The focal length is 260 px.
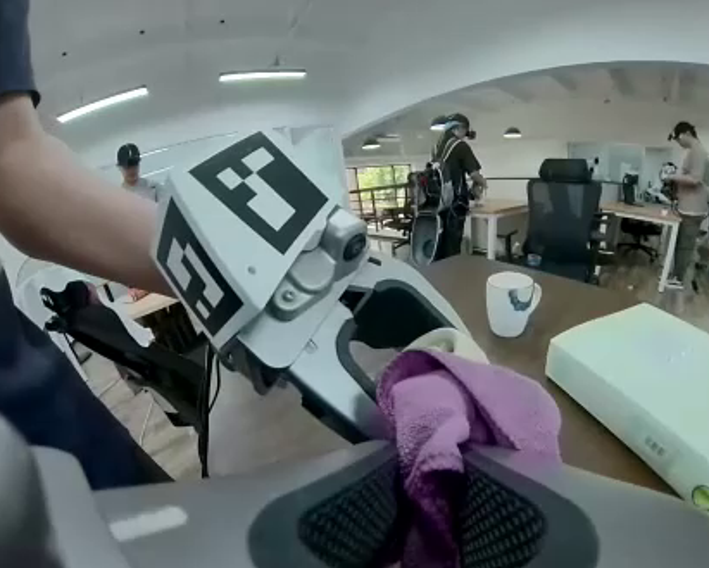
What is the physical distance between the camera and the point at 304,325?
13.5cm

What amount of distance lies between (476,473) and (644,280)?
330.7 centimetres

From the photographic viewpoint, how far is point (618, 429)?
0.15 metres

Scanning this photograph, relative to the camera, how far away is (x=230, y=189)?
10.9 centimetres

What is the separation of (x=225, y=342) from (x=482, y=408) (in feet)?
0.41

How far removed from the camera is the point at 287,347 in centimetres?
12.6

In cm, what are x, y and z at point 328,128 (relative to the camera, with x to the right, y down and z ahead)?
(-65.3, -315.4, 516.2)

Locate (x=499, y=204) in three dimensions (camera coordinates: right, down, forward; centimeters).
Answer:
(128.4, -77.1, 211.3)

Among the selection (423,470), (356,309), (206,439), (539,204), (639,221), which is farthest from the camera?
(639,221)

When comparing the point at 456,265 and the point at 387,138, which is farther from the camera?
the point at 387,138

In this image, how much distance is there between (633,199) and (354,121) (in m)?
4.83

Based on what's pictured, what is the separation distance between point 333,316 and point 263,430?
0.873 feet

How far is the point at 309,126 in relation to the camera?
16.365ft

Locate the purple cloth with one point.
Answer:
(456, 411)

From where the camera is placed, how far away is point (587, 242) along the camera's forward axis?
49.90 inches

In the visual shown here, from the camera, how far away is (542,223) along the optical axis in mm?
1509

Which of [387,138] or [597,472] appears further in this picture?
[387,138]

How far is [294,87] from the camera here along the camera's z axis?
14.693ft
